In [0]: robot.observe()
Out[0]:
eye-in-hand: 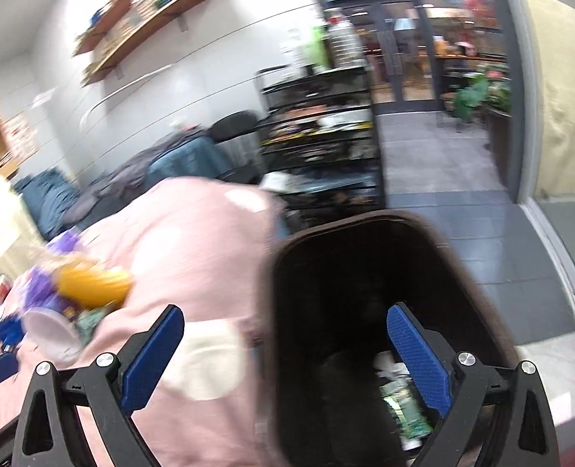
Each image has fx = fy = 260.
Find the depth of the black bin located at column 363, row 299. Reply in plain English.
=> Roughly 38.8 cm.
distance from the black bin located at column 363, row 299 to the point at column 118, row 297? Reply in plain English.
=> Straight line: 35.0 cm.
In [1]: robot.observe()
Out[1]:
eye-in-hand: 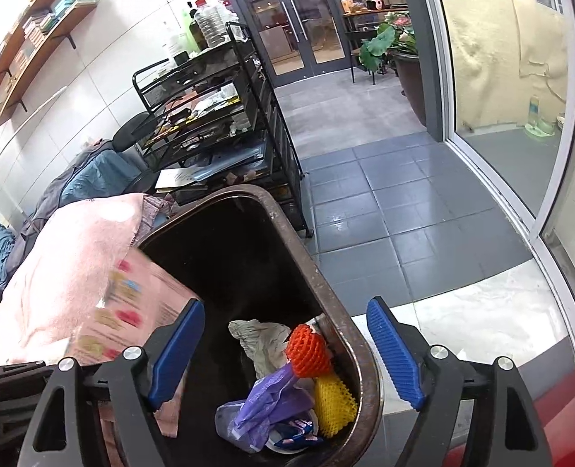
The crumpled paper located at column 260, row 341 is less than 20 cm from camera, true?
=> no
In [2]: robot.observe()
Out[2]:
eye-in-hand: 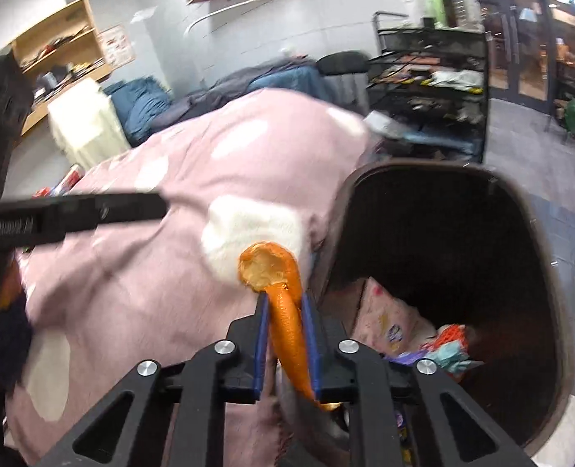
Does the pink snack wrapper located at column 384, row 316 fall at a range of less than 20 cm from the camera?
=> no
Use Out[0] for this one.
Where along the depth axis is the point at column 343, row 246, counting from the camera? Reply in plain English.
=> I'd estimate 33.4 cm.
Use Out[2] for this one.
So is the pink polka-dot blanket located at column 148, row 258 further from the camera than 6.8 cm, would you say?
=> yes
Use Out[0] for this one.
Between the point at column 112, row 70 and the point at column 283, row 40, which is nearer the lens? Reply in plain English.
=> The point at column 283, row 40 is nearer the lens.
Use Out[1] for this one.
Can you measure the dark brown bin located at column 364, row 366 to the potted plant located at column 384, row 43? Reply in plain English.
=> They're about 192.8 cm apart.
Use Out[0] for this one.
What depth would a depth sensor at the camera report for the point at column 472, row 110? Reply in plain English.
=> I'd estimate 134.3 cm.
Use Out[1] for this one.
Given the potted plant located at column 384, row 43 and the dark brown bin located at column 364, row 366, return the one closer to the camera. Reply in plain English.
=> Should be the dark brown bin.
